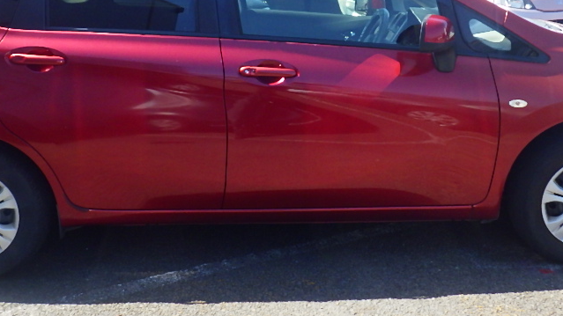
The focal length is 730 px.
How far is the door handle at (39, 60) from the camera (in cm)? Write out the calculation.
Edges: (7, 60), (65, 62)
Actual span ≈ 23.2 cm
Apparent span = sqrt((65 - 7)^2 + (62 - 60)^2) = 58 px
Depth = focal length * actual span / apparent span = 730 * 23.2 / 58 = 292.0 cm
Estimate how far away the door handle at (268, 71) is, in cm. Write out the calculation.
Edges: (239, 71), (296, 72)
Actual span ≈ 23.3 cm
Apparent span = sqrt((296 - 239)^2 + (72 - 71)^2) = 57 px
Depth = focal length * actual span / apparent span = 730 * 23.3 / 57 = 298.4 cm
